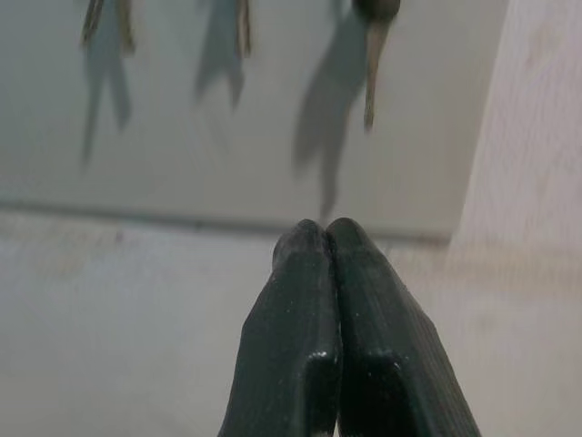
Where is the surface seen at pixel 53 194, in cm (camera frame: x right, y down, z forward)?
(-15.8, -1.4, 24.2)

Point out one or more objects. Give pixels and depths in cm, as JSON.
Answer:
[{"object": "dark-headed key", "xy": [373, 55], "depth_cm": 17.9}]

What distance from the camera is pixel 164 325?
0.274 m

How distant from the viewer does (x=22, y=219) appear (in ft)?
0.833

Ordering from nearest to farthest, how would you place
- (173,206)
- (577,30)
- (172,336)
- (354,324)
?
(354,324) < (577,30) < (173,206) < (172,336)

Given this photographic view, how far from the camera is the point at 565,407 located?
25.4cm

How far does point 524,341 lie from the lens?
239mm

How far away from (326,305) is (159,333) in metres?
0.249

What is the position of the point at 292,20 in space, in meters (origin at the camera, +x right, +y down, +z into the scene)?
(0.001, -0.096, 0.178)

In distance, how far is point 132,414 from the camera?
319 mm

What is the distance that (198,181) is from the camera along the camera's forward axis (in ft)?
0.727

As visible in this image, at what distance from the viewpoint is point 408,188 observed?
206 millimetres

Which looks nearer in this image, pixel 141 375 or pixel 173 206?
pixel 173 206

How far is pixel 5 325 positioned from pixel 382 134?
12.92 inches

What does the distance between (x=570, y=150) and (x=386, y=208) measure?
3.87 inches

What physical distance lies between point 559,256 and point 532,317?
0.147 feet

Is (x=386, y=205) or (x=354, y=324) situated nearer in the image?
(x=354, y=324)

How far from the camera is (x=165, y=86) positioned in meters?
0.200
